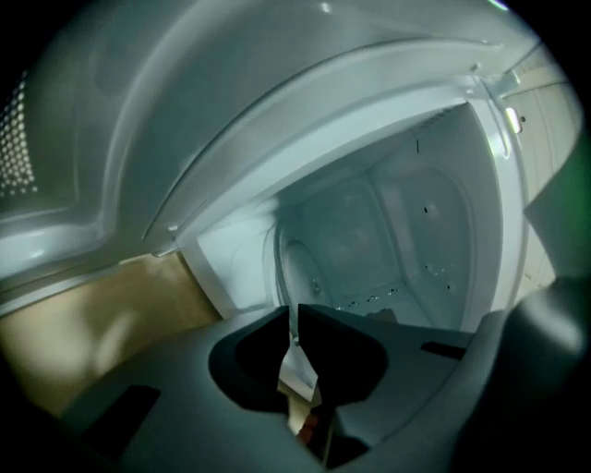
Which one is more distant from the lens: the point at 227,276 or the point at 370,204? -> the point at 370,204
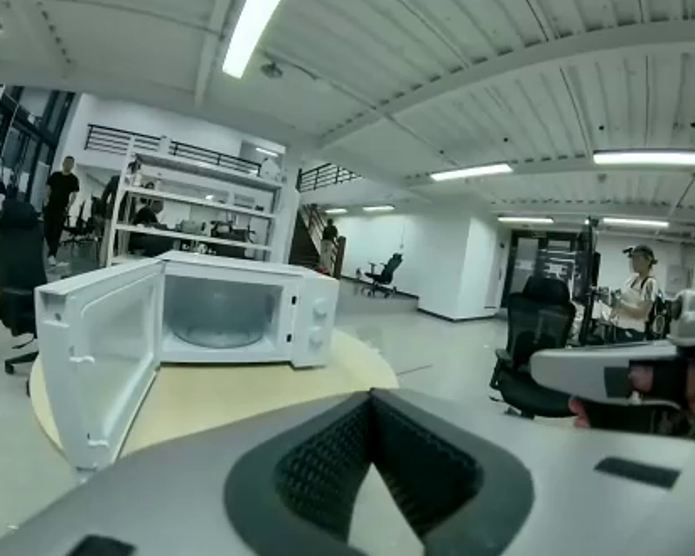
Which one is more distant from the lens: the microwave near 245,309 or the point at 383,224? -> the point at 383,224
